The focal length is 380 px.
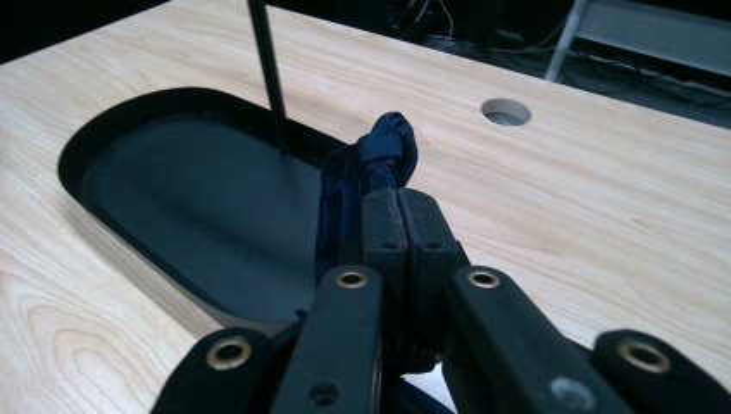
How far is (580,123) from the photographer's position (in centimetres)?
36.6

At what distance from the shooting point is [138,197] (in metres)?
0.300

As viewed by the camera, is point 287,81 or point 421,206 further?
point 287,81

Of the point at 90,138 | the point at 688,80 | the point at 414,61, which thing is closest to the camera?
the point at 90,138

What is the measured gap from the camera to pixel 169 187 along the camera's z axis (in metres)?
0.307

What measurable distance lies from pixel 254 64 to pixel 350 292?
443 millimetres

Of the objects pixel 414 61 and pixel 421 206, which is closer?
pixel 421 206

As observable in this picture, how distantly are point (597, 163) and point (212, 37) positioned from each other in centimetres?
48.2

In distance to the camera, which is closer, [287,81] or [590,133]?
[590,133]

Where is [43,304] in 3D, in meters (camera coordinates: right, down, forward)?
(-0.206, 0.063, 0.239)

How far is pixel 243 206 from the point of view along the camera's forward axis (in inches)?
11.50

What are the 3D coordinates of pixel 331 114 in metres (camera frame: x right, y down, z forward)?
(-0.033, -0.092, 0.376)

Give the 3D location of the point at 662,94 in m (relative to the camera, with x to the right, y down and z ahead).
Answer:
(1.298, -0.490, 1.619)

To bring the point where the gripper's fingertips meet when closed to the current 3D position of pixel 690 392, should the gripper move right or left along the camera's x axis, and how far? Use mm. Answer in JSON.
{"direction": "right", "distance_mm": 34}

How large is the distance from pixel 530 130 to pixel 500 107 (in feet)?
0.183

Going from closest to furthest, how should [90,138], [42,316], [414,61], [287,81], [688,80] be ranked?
[42,316]
[90,138]
[287,81]
[414,61]
[688,80]

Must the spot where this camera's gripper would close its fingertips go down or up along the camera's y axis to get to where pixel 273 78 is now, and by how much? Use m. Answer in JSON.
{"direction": "up", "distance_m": 0.102}

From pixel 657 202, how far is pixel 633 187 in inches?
0.80

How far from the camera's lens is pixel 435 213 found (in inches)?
3.80

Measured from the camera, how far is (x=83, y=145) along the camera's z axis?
0.318m

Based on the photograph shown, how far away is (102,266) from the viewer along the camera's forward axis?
25.8 centimetres

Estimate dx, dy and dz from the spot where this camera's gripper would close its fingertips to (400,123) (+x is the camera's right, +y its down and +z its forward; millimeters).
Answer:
(7, -44, 56)

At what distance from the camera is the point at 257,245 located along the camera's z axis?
267 millimetres

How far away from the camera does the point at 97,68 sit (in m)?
0.448

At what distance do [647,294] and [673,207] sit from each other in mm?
95

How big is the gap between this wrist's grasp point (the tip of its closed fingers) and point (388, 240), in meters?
0.029

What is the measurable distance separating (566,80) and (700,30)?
519 millimetres
